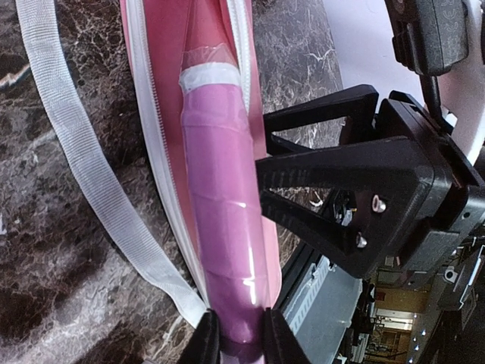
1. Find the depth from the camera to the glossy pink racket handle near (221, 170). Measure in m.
0.084 meters
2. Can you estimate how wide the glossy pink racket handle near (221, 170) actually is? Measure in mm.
22 millimeters
